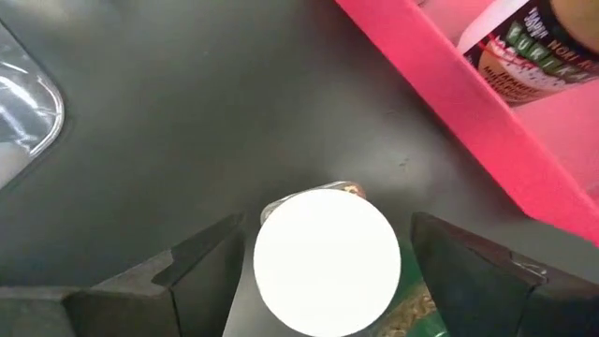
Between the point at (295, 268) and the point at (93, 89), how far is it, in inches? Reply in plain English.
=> The actual distance between the point at (93, 89) and the point at (295, 268) is close to 7.9 inches.
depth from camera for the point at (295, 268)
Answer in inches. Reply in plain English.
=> Relative to the camera, the point at (295, 268) sits at a depth of 3.6 inches.
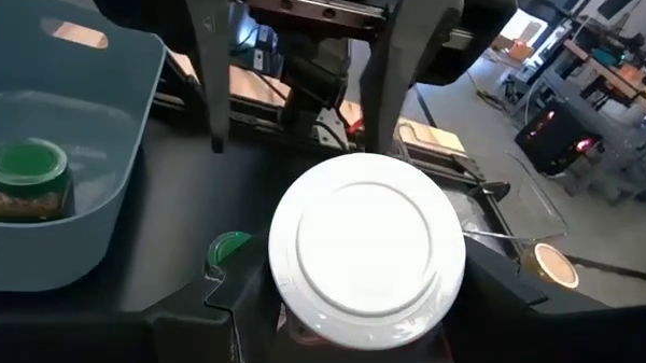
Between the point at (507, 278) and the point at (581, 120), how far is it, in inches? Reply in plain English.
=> The actual distance between the point at (581, 120) and the point at (507, 278) is close to 138.3 inches.
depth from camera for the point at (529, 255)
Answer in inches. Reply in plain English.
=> Relative to the camera, the point at (529, 255) sits at a depth of 15.9 inches.
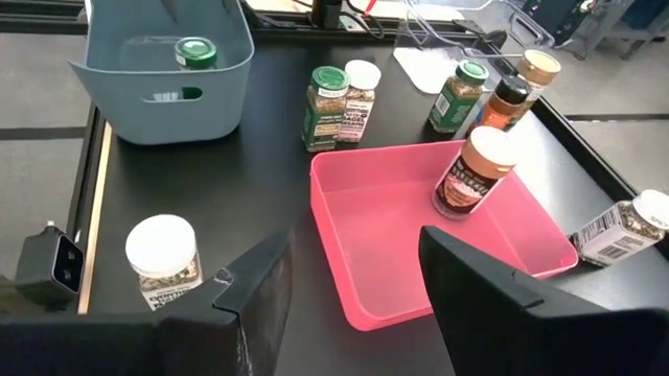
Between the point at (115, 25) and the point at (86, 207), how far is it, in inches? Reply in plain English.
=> The actual distance between the point at (86, 207) and the point at (115, 25) is close to 11.7 inches.
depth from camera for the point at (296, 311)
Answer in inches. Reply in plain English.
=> Relative to the camera, the point at (296, 311) sits at a depth of 13.1 inches.
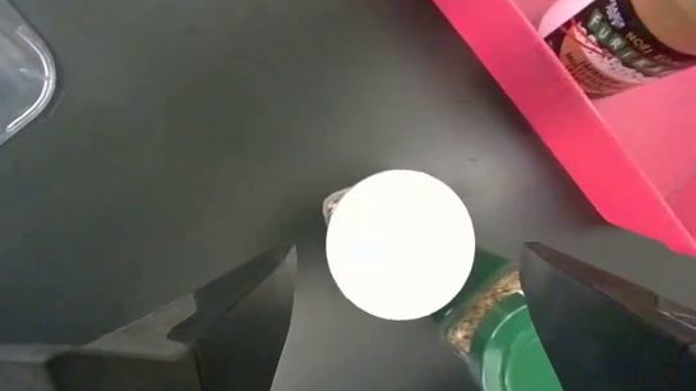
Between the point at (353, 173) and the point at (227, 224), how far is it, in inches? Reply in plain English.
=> The actual distance between the point at (227, 224) and the point at (353, 173) is close to 2.9 inches.
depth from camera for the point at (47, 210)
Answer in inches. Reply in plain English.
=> Relative to the camera, the point at (47, 210) sits at a depth of 9.0 inches.
